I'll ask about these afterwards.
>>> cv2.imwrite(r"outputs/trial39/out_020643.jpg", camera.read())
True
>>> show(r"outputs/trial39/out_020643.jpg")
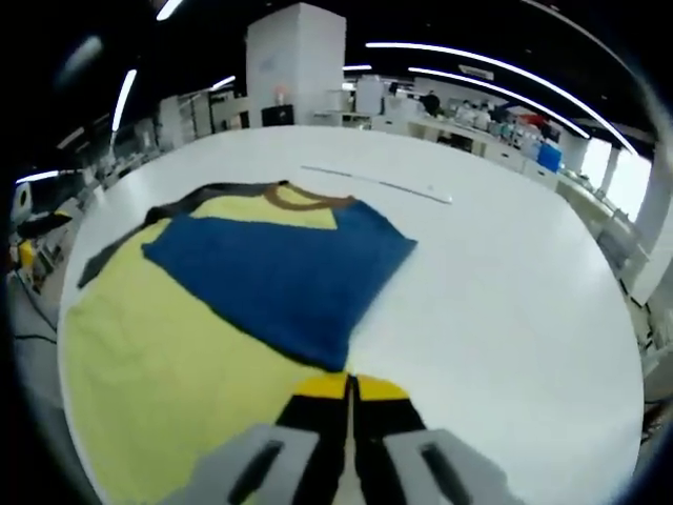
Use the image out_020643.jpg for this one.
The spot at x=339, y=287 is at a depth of 0.167 meters.
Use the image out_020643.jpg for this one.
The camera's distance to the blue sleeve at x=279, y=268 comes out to 0.183 meters.
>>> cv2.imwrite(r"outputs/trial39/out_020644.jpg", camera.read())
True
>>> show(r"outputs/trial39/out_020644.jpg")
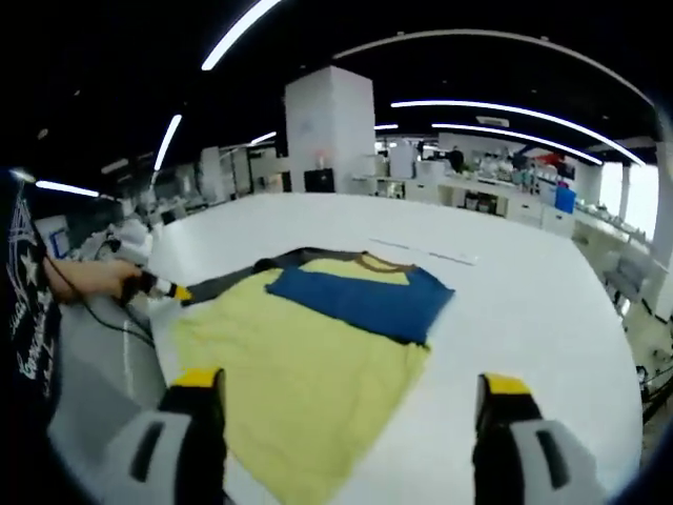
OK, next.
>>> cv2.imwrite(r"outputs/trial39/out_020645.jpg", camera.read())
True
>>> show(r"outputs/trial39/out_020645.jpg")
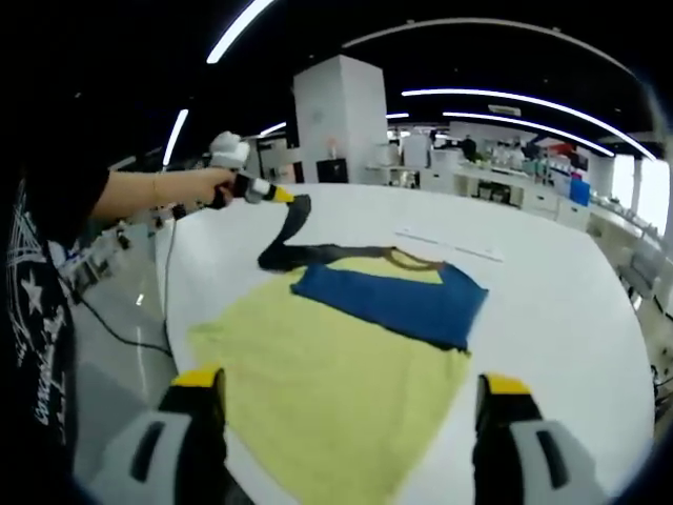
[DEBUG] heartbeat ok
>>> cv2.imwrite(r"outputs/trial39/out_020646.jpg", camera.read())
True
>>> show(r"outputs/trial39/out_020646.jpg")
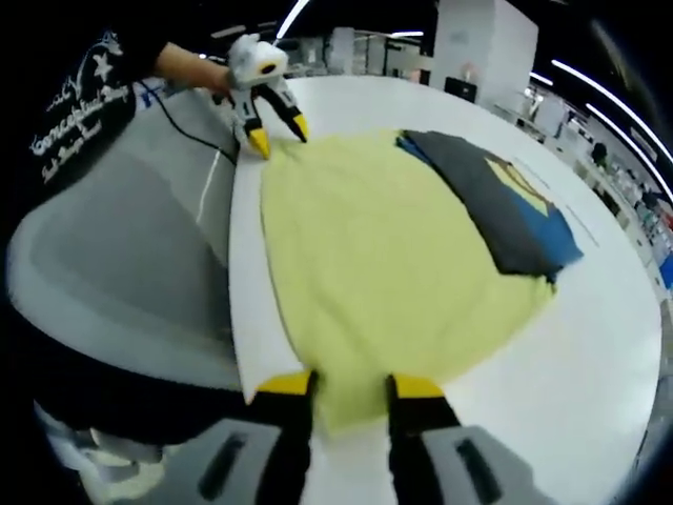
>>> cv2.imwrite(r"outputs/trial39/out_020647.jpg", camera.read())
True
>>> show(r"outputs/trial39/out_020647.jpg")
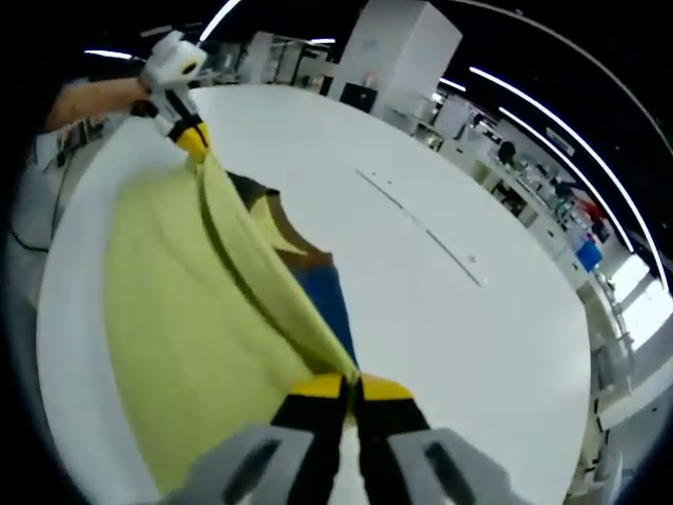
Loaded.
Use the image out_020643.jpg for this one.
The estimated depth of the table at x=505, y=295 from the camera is 0.169 meters.
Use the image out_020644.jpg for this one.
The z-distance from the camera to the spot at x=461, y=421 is 0.163 meters.
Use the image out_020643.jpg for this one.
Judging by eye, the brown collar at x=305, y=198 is 0.285 meters from the camera.
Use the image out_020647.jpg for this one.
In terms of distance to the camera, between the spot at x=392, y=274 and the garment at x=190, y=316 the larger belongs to the spot at x=392, y=274.
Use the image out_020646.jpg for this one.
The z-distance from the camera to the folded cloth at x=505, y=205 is 0.221 meters.
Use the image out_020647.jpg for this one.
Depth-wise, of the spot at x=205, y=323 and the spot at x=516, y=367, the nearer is the spot at x=205, y=323.
